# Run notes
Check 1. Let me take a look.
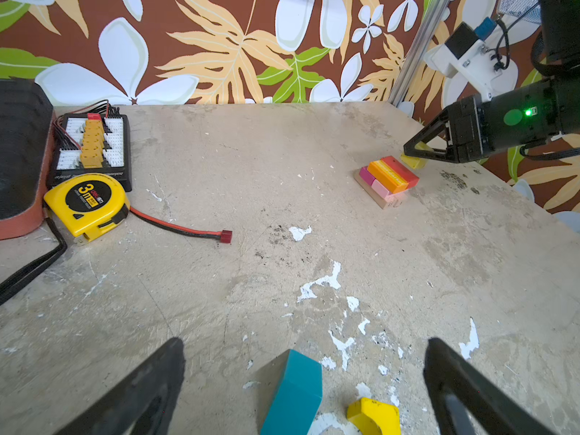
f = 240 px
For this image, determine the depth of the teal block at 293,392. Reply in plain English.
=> It's 6.7 in away.
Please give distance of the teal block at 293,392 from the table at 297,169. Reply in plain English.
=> I'd say 11.3 in.
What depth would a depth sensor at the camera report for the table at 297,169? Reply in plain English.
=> I'd say 15.3 in.
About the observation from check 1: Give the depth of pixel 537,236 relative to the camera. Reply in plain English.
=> Estimated at 16.2 in.
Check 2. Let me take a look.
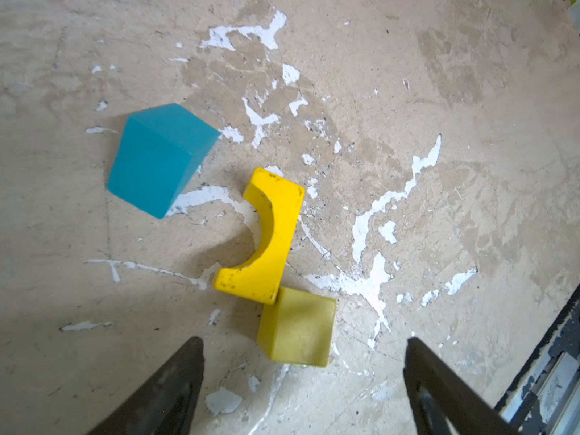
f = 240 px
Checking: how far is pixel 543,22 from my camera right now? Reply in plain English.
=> About 12.9 in from the camera.
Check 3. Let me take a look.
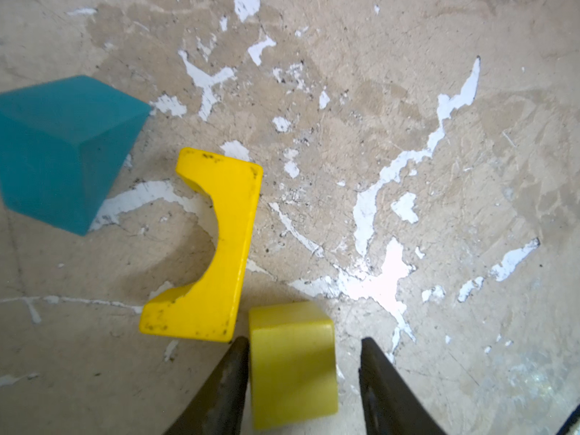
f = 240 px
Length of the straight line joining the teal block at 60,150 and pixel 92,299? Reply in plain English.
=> Close to 2.2 in.
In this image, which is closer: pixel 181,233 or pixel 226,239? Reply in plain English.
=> Should be pixel 226,239.
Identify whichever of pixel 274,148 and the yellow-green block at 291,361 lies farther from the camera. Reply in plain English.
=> Looks like pixel 274,148.
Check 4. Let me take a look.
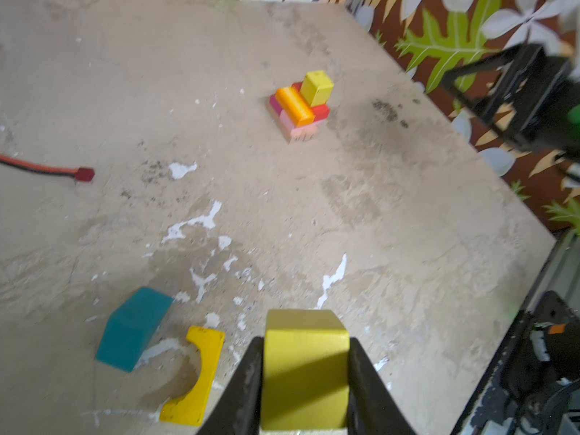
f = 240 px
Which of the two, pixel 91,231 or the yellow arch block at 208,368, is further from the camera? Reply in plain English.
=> Looks like pixel 91,231.
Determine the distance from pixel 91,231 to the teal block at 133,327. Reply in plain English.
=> 4.2 in or so.
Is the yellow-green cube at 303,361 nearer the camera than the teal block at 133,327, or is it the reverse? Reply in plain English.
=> The yellow-green cube.
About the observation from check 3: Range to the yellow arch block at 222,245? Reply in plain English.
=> Maybe 3.3 in.
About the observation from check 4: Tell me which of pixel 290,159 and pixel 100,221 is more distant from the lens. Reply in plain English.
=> That would be pixel 290,159.
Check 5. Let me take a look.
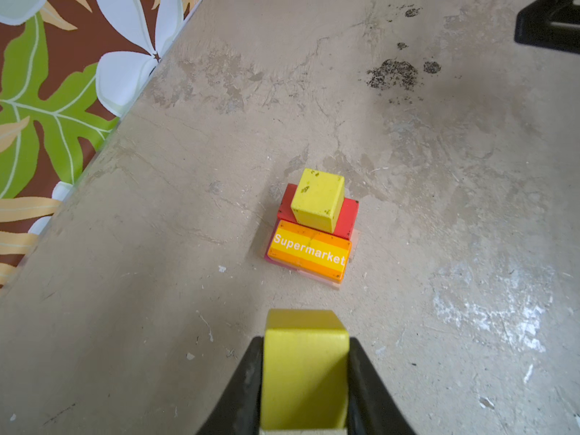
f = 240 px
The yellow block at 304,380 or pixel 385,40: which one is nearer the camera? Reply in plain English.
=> The yellow block at 304,380, I think.
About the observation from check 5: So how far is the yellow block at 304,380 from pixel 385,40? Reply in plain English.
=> 14.1 in
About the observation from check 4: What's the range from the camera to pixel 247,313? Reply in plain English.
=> Estimated at 9.6 in.
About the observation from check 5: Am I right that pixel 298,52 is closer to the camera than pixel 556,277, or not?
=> No
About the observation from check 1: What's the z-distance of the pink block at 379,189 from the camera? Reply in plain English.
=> Depth: 14.3 in.
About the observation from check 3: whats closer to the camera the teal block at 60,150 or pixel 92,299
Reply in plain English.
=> It's the teal block at 60,150.
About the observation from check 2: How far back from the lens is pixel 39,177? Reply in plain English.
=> It's 4.7 in away.
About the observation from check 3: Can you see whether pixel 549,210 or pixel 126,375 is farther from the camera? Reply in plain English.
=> Farther: pixel 549,210
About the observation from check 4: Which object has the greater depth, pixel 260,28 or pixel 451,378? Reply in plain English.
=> The more distant is pixel 260,28.
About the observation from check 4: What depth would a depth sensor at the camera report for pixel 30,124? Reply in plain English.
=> Pixel 30,124 sits about 10.7 in away.
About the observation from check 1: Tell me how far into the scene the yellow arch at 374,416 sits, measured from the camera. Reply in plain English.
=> 6.5 in, roughly.
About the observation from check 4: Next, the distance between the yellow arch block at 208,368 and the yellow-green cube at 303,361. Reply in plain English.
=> I get 5.7 in.
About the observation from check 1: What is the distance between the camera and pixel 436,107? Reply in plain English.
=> That's 27.4 in.
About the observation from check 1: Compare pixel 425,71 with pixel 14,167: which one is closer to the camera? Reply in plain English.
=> Pixel 14,167, it seems.
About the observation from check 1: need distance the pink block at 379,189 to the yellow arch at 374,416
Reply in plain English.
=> Around 10.6 in.
